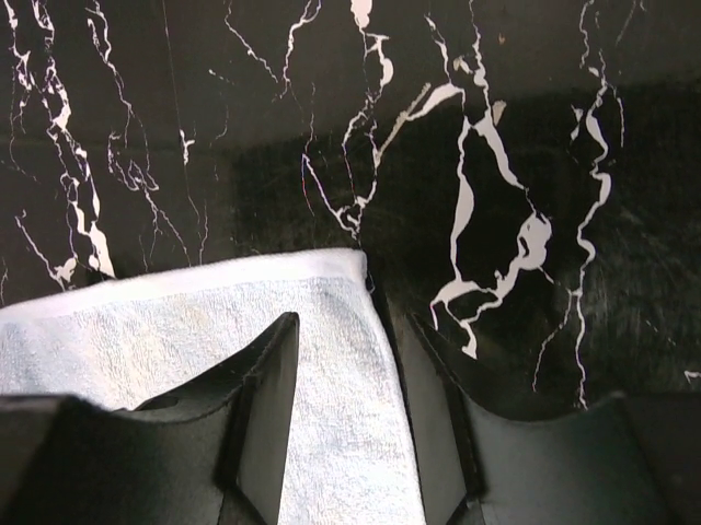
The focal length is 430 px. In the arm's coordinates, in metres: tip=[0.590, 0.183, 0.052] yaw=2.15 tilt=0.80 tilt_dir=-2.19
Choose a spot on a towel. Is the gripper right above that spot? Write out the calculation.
Towel: pixel (113, 343)
Going straight down, the gripper lands at: (381, 300)
Offset right in the picture ≈ -0.161 m
Offset up in the picture ≈ -0.037 m
Picture right, in the arm's axes = (cos(yaw), sin(yaw)) = (cos(2.15), sin(2.15)) = (-0.547, 0.837)
Picture up, in the arm's axes = (-sin(yaw), cos(yaw)) = (-0.837, -0.547)
Move = offset right × picture right + offset up × picture up = -0.161 × (-0.547, 0.837) + (-0.037) × (-0.837, -0.547) = (0.119, -0.115) m
Goal = tip + move = (0.590, 0.183) + (0.119, -0.115) = (0.709, 0.068) m
Distance to move = √(0.119² + (-0.115)²) = 0.165 m
Lined up (within 0.02 m)? 0.165 ≥ 0.02, so no
